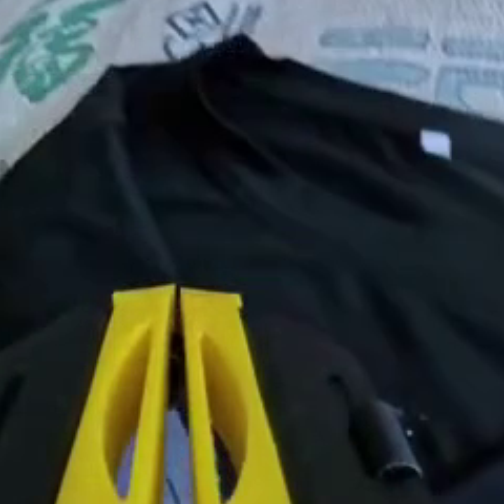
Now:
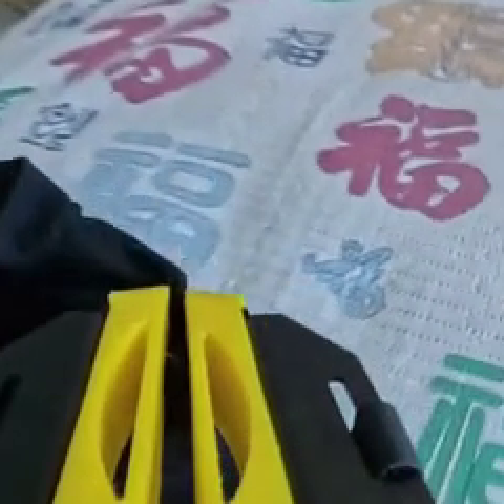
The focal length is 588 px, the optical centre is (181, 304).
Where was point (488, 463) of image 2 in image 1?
out of view
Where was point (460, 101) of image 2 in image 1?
out of view
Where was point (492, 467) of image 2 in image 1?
out of view
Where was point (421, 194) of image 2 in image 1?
out of view
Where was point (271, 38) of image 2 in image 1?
out of view
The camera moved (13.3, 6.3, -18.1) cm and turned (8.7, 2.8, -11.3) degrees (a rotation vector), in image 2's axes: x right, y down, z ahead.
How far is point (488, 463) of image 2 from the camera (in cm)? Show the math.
In image 1: out of view, so can't triangulate
Depth ≈ 26.1 cm
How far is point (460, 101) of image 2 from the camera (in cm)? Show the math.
In image 1: out of view, so can't triangulate
Depth ≈ 42.0 cm
